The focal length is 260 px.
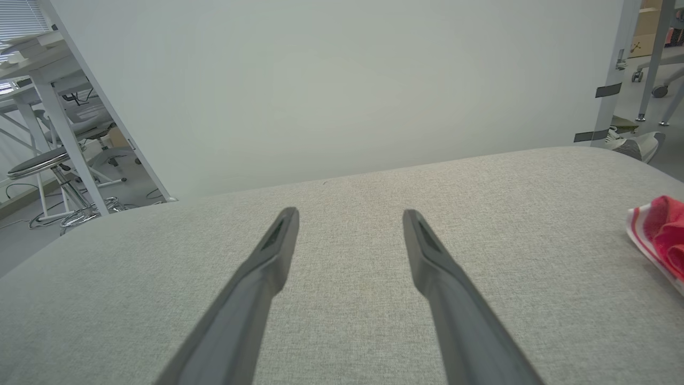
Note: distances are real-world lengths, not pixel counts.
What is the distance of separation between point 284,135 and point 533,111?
0.56 meters

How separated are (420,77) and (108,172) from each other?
2.79 metres

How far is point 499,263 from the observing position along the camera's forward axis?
0.748ft

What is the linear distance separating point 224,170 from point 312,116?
33.0 cm

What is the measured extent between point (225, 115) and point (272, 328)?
0.59 meters

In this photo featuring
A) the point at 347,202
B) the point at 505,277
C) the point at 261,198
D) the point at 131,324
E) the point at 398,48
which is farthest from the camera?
the point at 398,48

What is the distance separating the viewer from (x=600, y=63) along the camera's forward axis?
0.46 metres

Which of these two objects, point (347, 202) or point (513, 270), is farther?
point (347, 202)

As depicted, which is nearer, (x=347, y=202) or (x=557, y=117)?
(x=347, y=202)

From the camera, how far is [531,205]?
28.6 centimetres

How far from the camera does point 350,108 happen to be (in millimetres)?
592

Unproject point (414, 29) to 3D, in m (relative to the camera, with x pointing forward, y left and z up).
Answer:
(0.487, -0.139, 0.308)

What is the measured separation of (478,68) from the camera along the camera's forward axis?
1.651 feet

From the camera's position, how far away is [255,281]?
2.92 inches

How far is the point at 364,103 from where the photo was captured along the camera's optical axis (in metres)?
0.58

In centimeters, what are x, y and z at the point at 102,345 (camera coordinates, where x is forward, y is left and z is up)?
(24.4, 23.3, -14.9)

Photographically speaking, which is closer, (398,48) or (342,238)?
(342,238)

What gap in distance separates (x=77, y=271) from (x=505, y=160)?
659 millimetres

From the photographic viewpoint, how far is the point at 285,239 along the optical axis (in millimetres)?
89

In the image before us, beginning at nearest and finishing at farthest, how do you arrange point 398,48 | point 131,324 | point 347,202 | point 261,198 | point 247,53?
point 131,324 → point 347,202 → point 261,198 → point 398,48 → point 247,53

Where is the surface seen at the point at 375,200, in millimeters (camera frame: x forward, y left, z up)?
(352, -46, -11)

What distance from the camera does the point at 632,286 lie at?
0.19 m

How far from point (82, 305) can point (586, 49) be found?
0.87 meters
